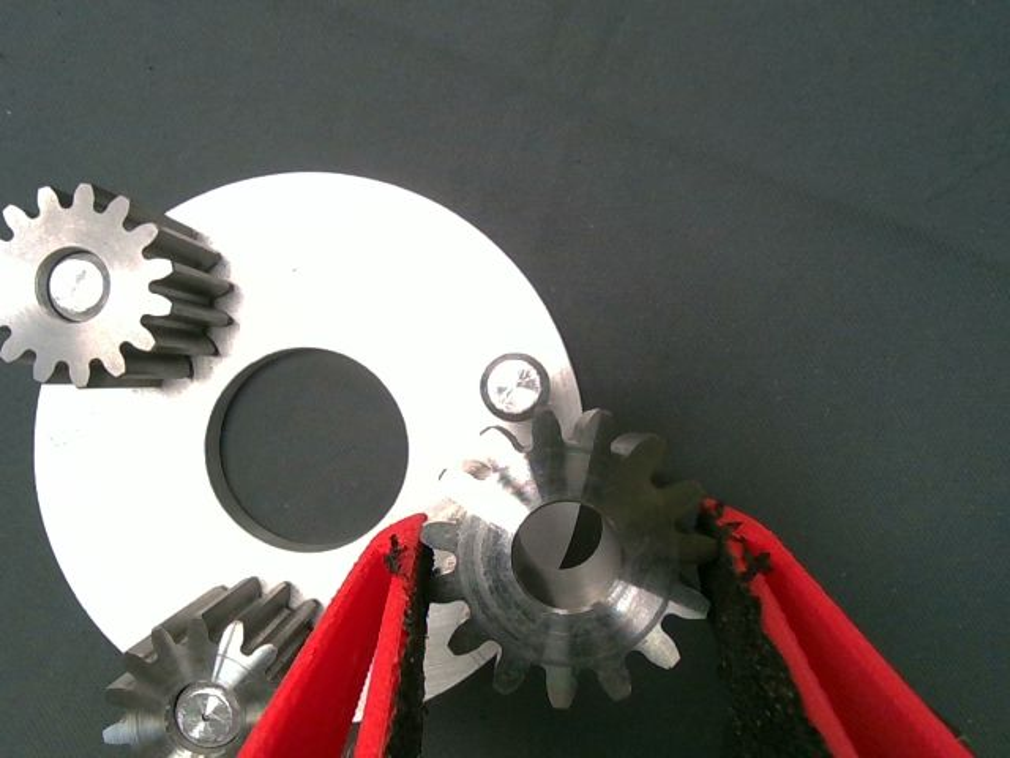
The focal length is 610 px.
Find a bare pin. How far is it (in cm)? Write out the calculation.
Location: (513, 382)
Opposite edges: (491, 410), (539, 362)
Size in pixels = √((539 - 491)² + (410 - 362)²) = 68 px
Actual size ≈ 1.4 cm
Depth = focal length × actual size / size in pixels = 610 × 1.4 / 68 = 12.6 cm
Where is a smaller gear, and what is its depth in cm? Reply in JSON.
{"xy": [616, 610], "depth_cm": 8.2}
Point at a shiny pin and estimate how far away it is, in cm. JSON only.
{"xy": [95, 292], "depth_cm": 12.7}
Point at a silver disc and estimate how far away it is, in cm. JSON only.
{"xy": [363, 255], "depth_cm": 15.3}
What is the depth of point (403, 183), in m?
0.158
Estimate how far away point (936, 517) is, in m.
0.162
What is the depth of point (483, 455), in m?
0.086
